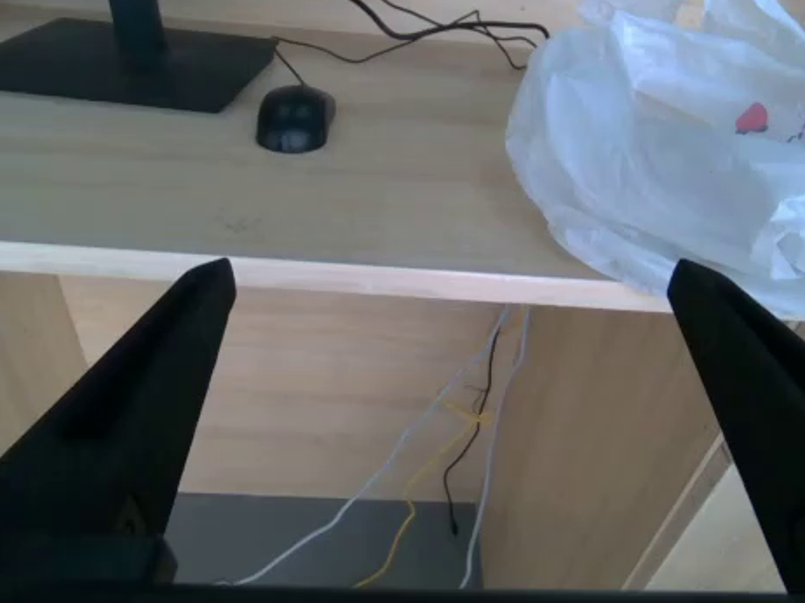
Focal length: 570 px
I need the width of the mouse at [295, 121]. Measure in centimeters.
5.0 cm
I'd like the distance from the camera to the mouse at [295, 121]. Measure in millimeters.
390 mm
